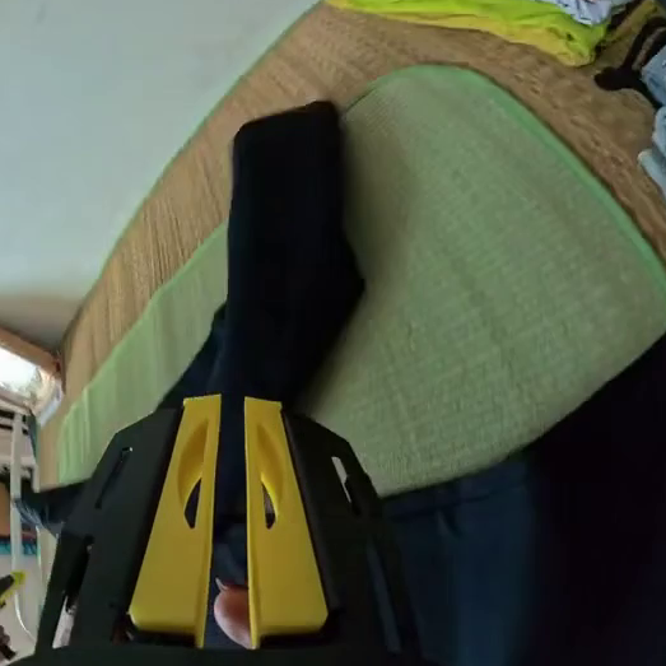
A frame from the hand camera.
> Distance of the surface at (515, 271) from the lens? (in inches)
Approximately 8.5 inches.
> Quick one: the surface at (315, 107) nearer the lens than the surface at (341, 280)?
Nope.
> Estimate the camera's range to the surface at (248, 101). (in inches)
Approximately 17.6 inches.
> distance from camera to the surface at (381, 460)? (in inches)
Approximately 9.1 inches.
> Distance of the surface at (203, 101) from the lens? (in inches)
Approximately 19.1 inches.
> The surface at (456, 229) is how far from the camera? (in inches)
Approximately 9.6 inches.
